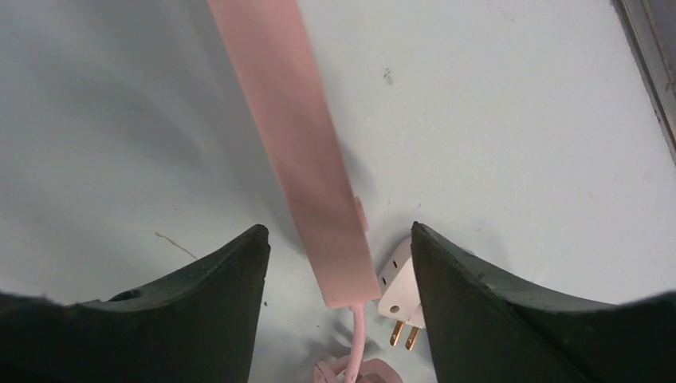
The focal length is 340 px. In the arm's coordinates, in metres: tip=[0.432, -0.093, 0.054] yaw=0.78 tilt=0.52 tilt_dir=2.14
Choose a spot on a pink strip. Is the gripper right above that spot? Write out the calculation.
Pink strip: pixel (261, 27)
Going straight down, the gripper lands at: (339, 232)
Error right in the image: about -0.025 m
Error up in the image: about 0.080 m
Image right, in the arm's axes = (cos(yaw), sin(yaw)) = (cos(0.78), sin(0.78)) = (0.711, 0.703)
Image up, in the arm's axes = (-sin(yaw), cos(yaw)) = (-0.703, 0.711)
Move = error right * image right + error up * image up = -0.025 * (0.711, 0.703) + 0.080 * (-0.703, 0.711) = (-0.074, 0.039) m
Goal = tip + move = (0.432, -0.093) + (-0.074, 0.039) = (0.358, -0.054) m
Distance to move = sqrt((-0.074)^2 + 0.039^2) = 0.084 m
Lined up (within 0.02 m)? 0.084 >= 0.02, so no
